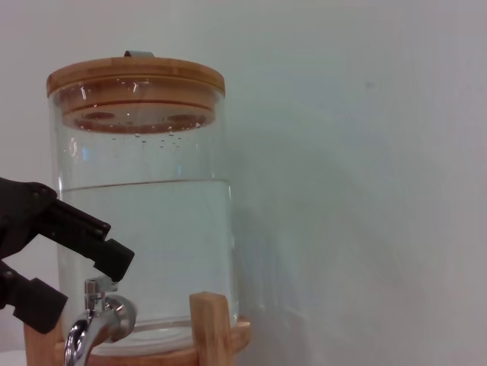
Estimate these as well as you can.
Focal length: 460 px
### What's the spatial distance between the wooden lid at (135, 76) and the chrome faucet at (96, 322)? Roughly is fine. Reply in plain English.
Measured in 3D, the distance from the wooden lid to the chrome faucet is 0.18 m.

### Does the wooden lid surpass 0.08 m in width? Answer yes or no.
No.

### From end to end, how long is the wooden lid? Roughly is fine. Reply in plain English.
Physically, the wooden lid is about 0.15 m in length.

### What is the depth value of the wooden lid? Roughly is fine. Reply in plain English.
From the viewpoint of this photo, the wooden lid is 0.35 m away.

